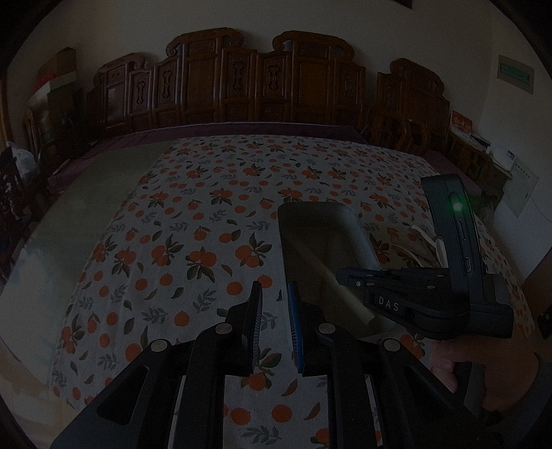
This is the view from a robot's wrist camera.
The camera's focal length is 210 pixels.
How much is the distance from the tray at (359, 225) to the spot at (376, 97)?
about 137.5 centimetres
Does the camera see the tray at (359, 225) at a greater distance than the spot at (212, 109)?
no
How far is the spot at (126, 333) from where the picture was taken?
about 20.4 centimetres
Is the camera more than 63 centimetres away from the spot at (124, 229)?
no
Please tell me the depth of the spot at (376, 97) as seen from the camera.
about 112.3 centimetres
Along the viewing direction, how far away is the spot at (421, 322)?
about 10.0 centimetres
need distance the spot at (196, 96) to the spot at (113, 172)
about 90.6 centimetres
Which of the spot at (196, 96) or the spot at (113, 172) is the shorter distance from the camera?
the spot at (113, 172)
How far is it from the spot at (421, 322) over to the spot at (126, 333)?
about 31.1 centimetres
